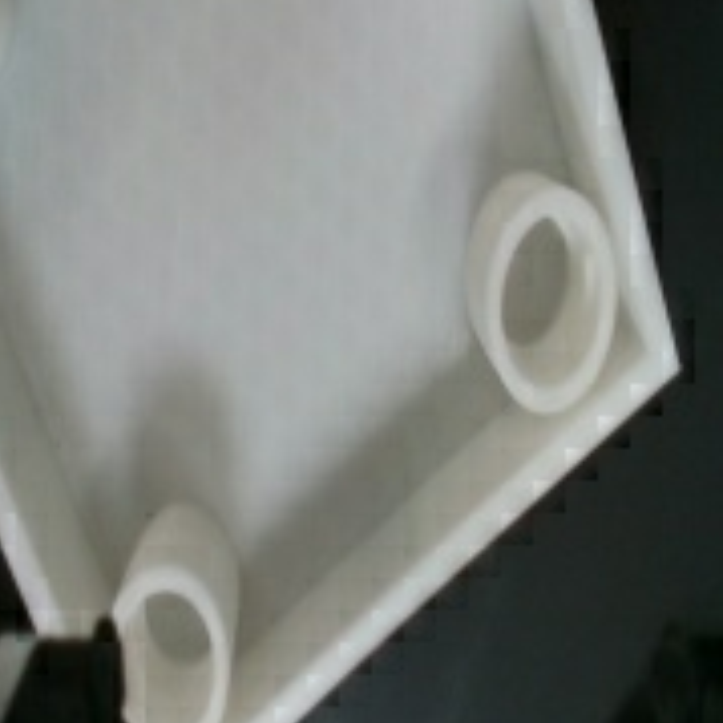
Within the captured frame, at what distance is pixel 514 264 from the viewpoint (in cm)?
18.3

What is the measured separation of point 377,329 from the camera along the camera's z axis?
0.597 feet

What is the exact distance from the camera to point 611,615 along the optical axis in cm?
20.6

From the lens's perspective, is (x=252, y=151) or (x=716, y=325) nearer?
(x=252, y=151)

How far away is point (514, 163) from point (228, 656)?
108 mm

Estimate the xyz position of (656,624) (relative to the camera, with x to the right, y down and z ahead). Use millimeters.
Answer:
(94, 47, 208)

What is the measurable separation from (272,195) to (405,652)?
90mm

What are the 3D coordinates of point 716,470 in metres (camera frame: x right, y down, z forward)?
(0.111, 0.019, 0.203)

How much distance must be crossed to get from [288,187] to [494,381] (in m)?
0.067

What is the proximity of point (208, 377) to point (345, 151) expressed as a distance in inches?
2.08

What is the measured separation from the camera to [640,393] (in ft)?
0.535

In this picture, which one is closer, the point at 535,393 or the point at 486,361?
the point at 535,393

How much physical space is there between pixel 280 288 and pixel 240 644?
64mm

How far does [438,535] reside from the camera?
169mm

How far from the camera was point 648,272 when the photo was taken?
0.525 ft

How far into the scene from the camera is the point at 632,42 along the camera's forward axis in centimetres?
18.2

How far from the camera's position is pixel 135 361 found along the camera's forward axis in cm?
17.7

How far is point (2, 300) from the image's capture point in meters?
0.171

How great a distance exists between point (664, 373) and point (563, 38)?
5.4cm

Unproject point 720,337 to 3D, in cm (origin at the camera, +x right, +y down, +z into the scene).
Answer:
(10.9, -0.4, 19.7)
